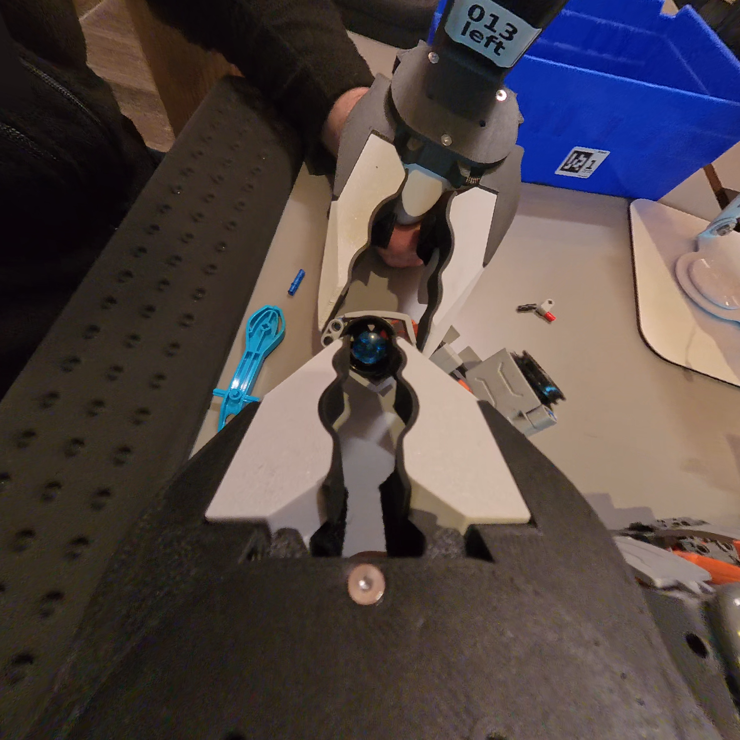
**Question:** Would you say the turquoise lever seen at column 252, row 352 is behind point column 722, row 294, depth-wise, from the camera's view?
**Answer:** No

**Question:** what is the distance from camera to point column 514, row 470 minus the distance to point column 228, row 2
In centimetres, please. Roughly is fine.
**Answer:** -17 cm, approximately.

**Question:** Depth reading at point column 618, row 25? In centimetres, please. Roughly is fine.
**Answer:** Somewhere near 37 cm.

